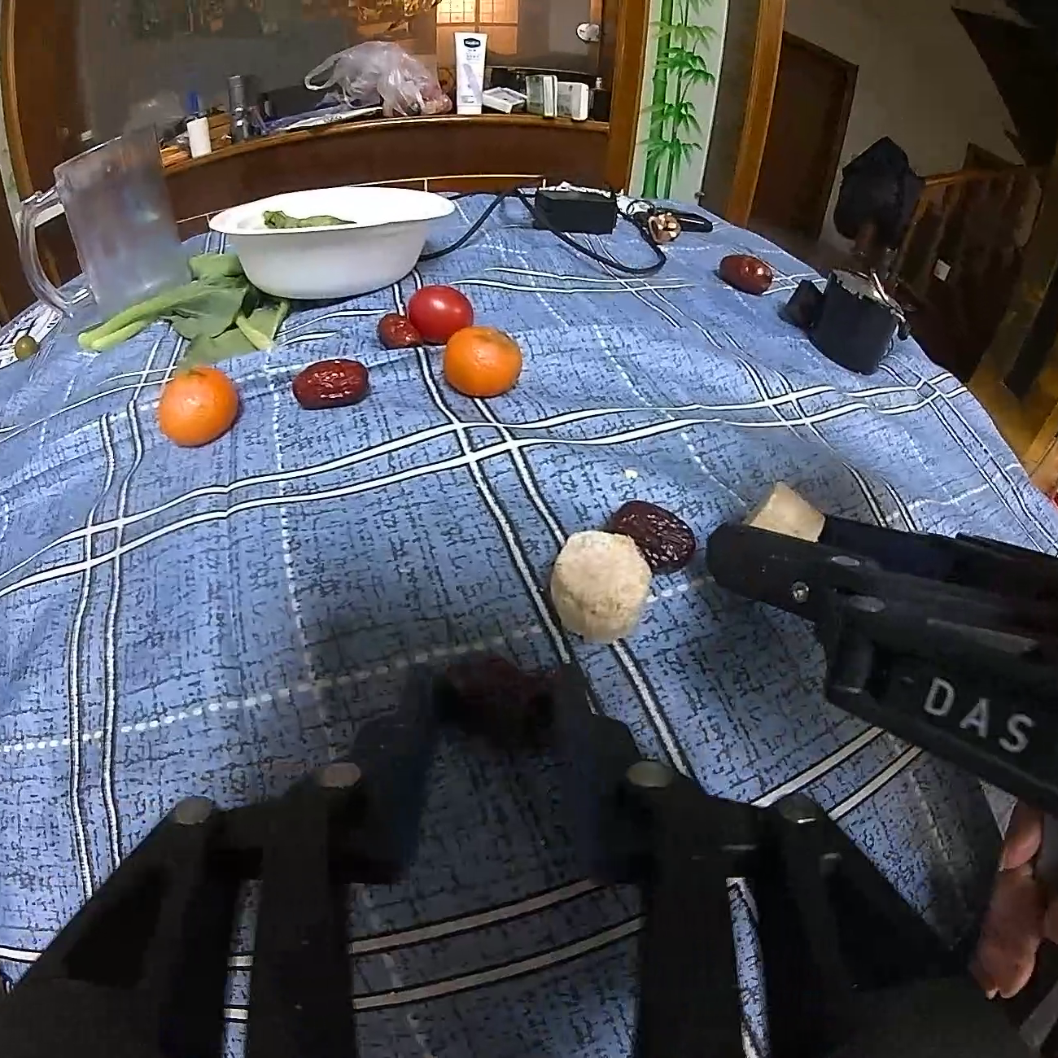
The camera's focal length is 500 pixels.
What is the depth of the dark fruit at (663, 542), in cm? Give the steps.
Physical size ≈ 2.7 cm
Endpoints: (622, 505), (686, 563)
Size in the image = √((686 − 622)² + (563 − 505)²) = 86 px
Distance = focal length × physical size / size in the image = 500 × 2.7 / 86 = 15.7 cm
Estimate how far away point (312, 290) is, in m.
0.24
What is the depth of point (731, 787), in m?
0.11
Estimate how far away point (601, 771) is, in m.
0.08
